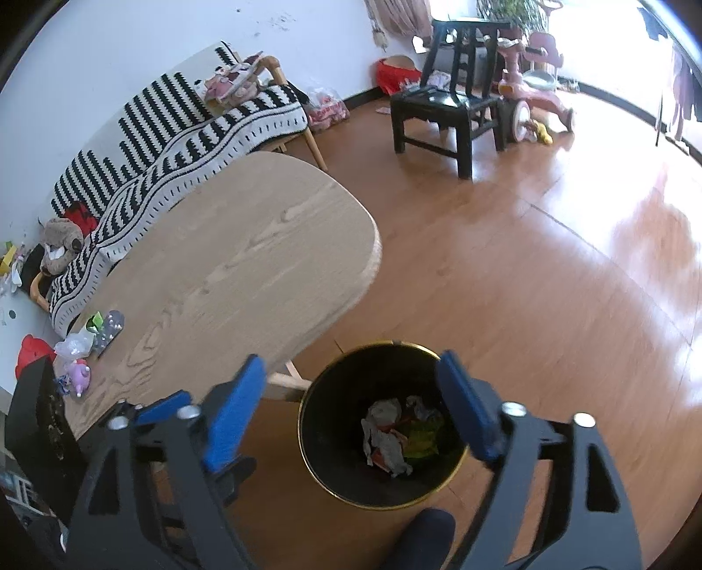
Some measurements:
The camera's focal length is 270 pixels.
Is pixel (148, 147) in excess of 56 cm from the lens? (yes/no)
Yes
Is pixel (150, 139) in excess of 50 cm from the lens? (yes/no)
Yes
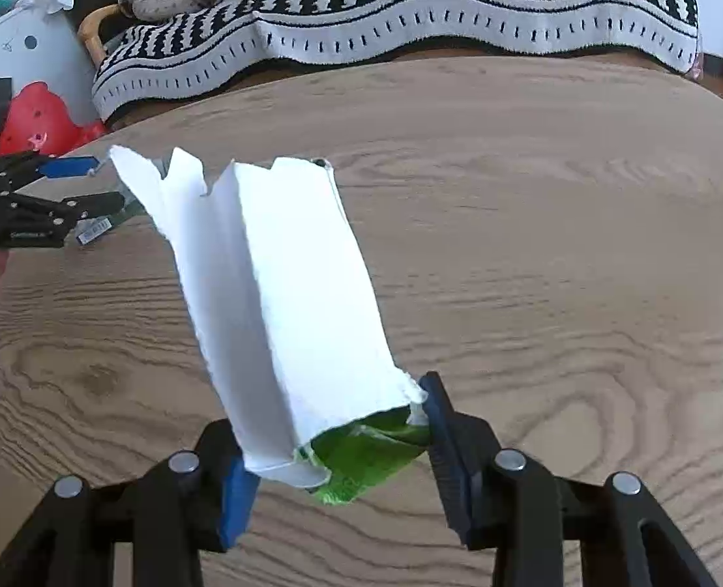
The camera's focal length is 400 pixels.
Is pixel (177, 365) in excess of 13 cm from the lens? (yes/no)
Yes
Is pixel (191, 481) in excess of 10 cm from the lens? (yes/no)
No
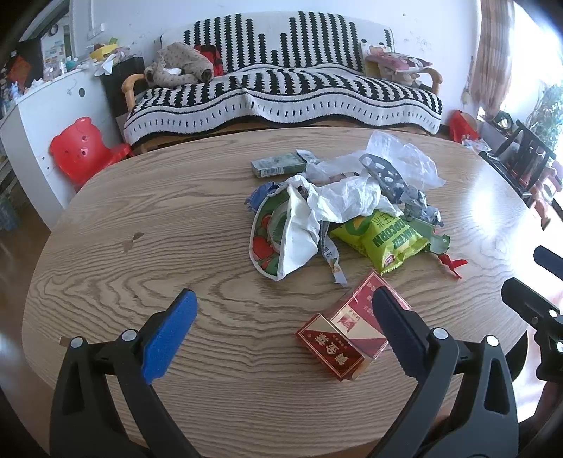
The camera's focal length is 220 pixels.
Is pixel (261, 146) in excess of 20 cm from the lens? (yes/no)
Yes
Is pixel (255, 413) in excess of 8.4 cm from the lens? (yes/no)
Yes
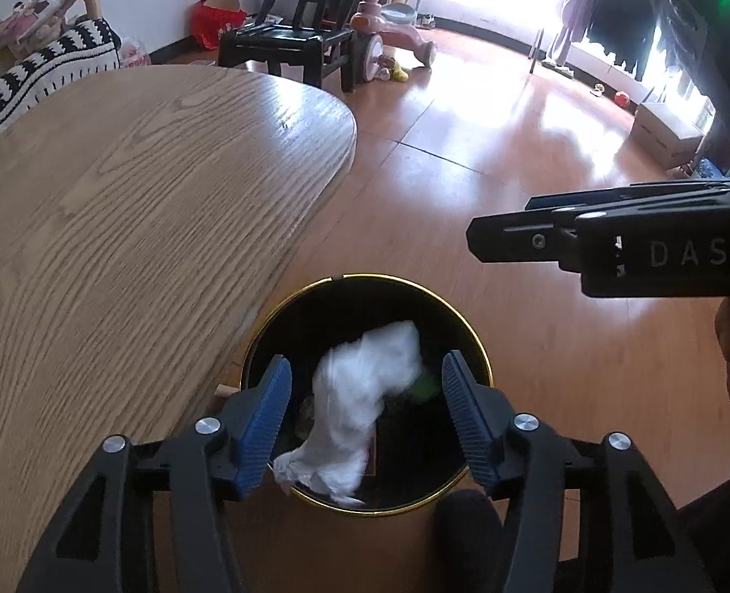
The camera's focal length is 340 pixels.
Is pixel (342, 56) in excess of 50 cm from the lens? (yes/no)
Yes
Is pixel (295, 31) in excess of 60 cm from the lens? (yes/no)
Yes
